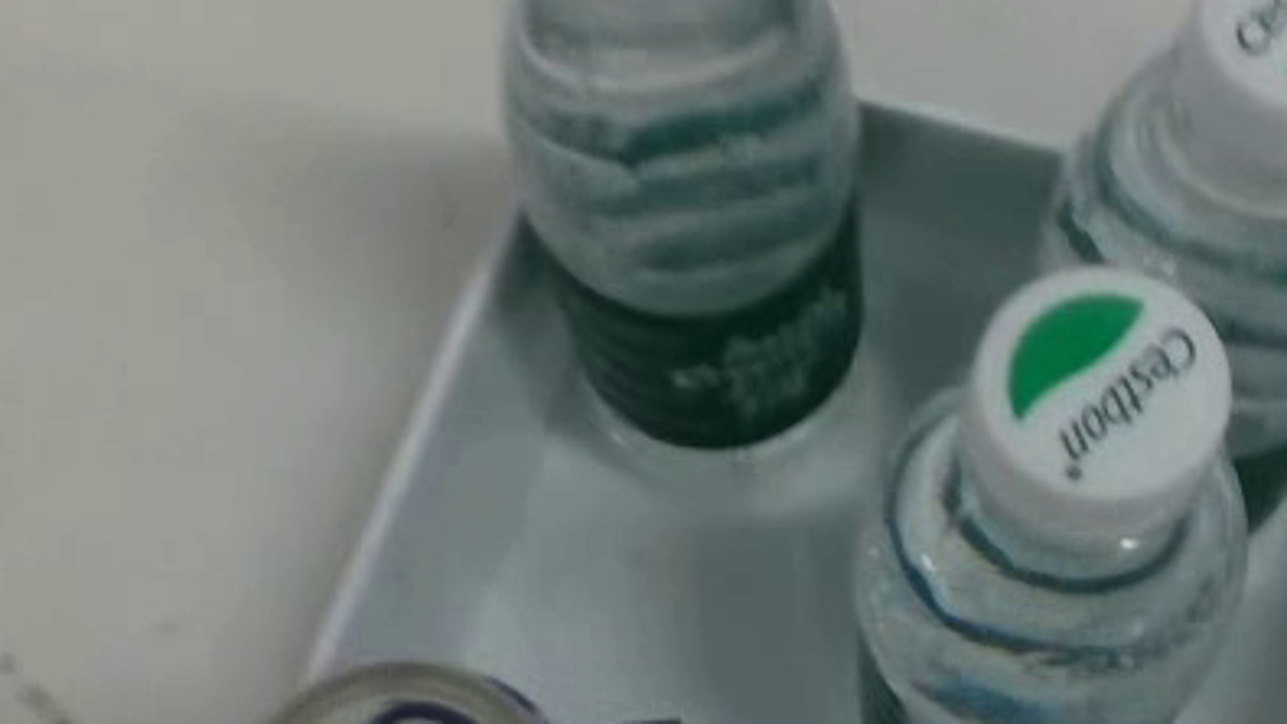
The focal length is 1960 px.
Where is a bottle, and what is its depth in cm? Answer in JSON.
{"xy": [1054, 543], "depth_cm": 25.1}
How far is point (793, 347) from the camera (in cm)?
36.8
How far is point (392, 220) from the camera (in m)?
0.465
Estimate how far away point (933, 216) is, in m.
0.413
